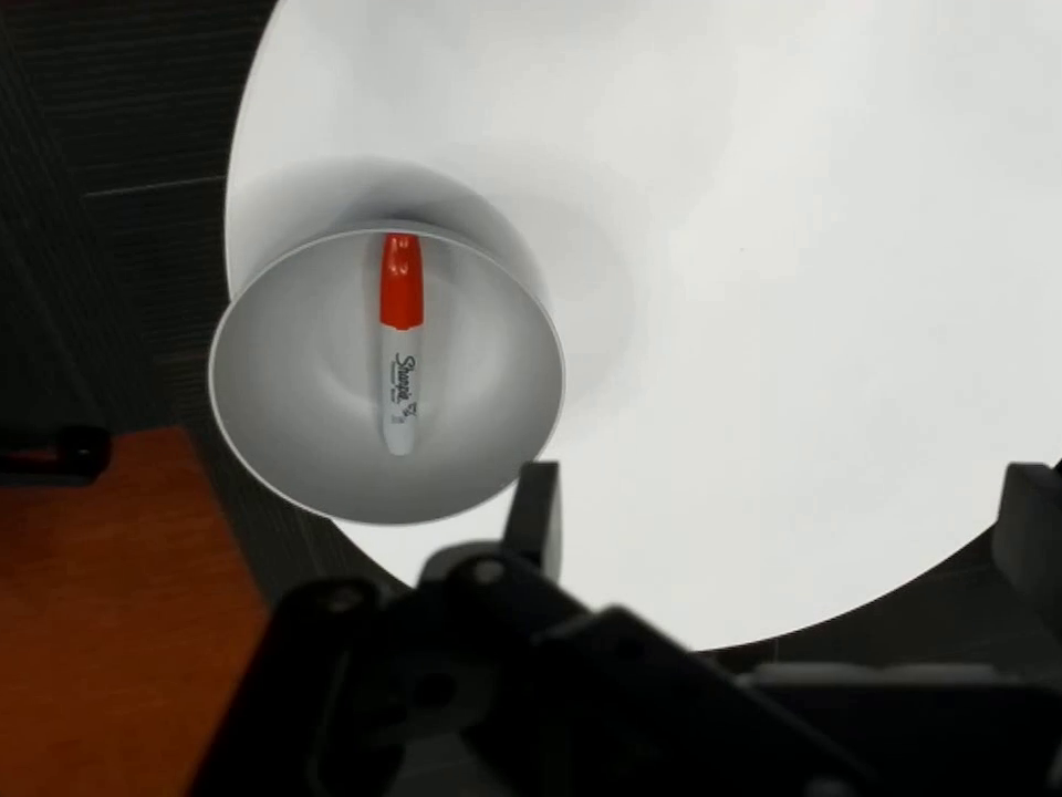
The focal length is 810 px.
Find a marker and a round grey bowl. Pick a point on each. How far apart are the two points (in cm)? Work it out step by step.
Marker: at (399, 302), depth ≈ 41.7 cm
Round grey bowl: at (295, 350), depth ≈ 43.5 cm
Difference in the image plane ≈ 6.5 cm
Depth difference = 43.5 − 41.7 = 1.8 cm
Total distance = √(difference in the image plane² + depth difference²) = √(6.5² + 1.8²) = 6.7 cm
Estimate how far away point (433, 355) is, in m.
0.468
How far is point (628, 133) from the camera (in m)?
0.433
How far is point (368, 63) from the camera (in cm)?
39.1
